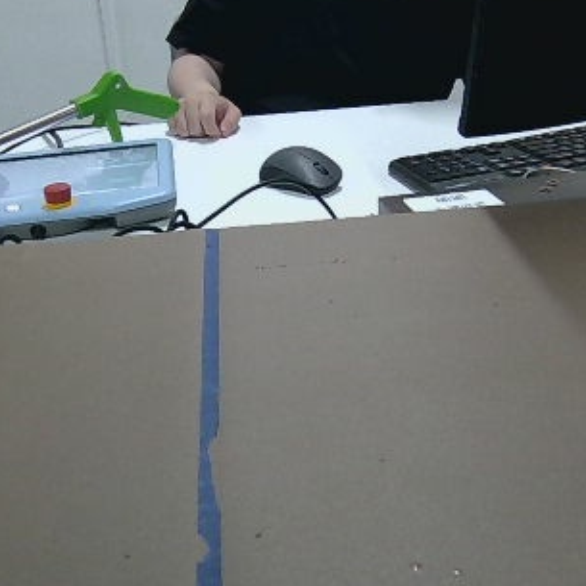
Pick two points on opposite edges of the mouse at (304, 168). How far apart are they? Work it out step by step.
Actual size ≈ 9.1 cm
Endpoints: (265, 163), (341, 174)
Apparent size = sqrt((341 - 265)^2 + (174 - 163)^2) = 77 px
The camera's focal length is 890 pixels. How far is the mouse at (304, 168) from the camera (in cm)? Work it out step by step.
Distance from the camera = focal length * actual size / apparent size = 890 * 9.1 / 77 = 105.2 cm
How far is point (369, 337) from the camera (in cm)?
51.5
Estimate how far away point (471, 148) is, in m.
1.067
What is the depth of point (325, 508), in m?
0.386
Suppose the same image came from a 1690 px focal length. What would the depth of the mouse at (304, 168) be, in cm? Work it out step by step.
Distance from the camera = focal length * actual size / apparent size = 1690 * 9.1 / 77 = 199.7 cm
